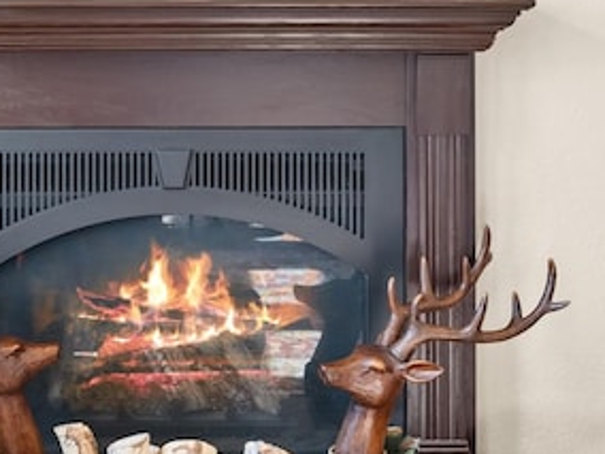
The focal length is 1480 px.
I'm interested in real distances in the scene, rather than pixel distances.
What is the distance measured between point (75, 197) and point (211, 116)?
13.5 inches

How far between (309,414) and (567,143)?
2.69 feet

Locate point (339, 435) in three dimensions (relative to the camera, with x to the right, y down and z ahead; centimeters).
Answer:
(7, 41, 292)

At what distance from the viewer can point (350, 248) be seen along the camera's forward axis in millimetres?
3209

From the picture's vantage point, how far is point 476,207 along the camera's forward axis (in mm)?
3254

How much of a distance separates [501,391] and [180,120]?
36.6 inches

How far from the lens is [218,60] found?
3.15m

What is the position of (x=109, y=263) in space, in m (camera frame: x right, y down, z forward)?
(-0.42, 0.08, 3.22)

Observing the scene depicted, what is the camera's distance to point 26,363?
2.86 metres

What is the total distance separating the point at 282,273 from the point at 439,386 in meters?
0.42

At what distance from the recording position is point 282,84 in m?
3.17

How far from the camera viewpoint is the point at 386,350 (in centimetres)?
290

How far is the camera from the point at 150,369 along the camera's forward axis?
3267 mm

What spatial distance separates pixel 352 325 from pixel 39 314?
2.27 ft

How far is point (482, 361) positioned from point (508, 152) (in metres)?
0.46

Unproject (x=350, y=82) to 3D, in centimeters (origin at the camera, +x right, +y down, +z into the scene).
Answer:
(10, -31, 317)

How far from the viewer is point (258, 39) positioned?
10.1 feet

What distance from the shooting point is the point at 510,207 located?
129 inches
